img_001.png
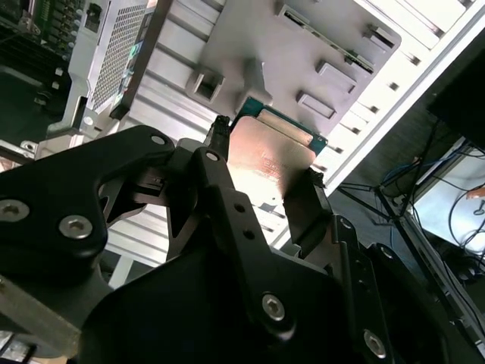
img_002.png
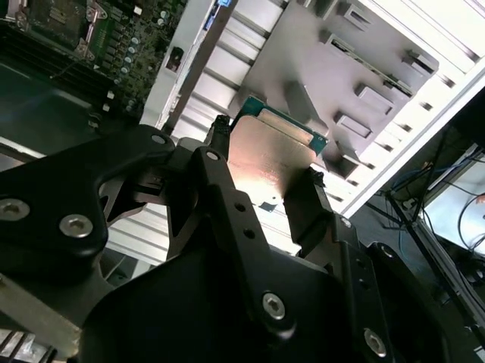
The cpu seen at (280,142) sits 0.140 meters from the camera.
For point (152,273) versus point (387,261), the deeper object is point (387,261).
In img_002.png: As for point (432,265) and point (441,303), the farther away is point (441,303).
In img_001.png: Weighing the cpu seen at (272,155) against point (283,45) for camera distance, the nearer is the cpu seen at (272,155).
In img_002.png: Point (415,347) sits 0.085 meters from the camera.
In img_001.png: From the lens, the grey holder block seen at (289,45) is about 0.387 meters away.
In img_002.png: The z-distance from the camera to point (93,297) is 0.062 meters.
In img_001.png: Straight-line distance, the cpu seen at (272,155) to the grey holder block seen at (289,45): 0.297 meters.
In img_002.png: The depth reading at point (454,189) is 1.359 meters.
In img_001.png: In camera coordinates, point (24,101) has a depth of 0.360 meters.
